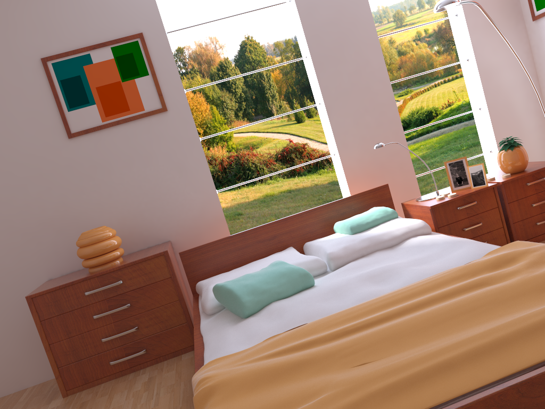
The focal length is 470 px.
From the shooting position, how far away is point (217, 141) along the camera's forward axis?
5.22m

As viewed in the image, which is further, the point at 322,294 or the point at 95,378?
the point at 95,378

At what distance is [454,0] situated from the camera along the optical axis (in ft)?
9.62

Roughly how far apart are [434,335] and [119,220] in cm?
225

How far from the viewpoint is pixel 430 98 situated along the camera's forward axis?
17.3 feet

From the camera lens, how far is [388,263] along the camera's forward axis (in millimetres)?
2248

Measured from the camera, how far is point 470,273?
174 cm

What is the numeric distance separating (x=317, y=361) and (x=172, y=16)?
455 cm

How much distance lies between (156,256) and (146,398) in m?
0.76

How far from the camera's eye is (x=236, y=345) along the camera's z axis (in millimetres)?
1822

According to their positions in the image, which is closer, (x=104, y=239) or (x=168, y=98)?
(x=104, y=239)

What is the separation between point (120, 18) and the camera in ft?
9.87

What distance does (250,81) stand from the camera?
207 inches

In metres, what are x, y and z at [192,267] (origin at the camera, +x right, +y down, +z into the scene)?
(-0.49, 0.39, 2.93)

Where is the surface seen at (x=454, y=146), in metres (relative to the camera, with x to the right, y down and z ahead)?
(2.05, -0.66, 5.32)

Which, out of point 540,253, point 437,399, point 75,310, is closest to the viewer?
point 437,399

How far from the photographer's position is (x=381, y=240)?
8.30 ft

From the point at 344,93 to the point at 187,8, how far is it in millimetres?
2647

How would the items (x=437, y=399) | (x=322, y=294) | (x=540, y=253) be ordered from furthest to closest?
(x=322, y=294) > (x=540, y=253) > (x=437, y=399)

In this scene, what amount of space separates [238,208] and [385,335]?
392cm

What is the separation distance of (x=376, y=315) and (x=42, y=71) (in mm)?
2537

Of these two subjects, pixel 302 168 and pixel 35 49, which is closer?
pixel 35 49

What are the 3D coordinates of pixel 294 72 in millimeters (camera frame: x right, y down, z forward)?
(242, -1478, 5296)
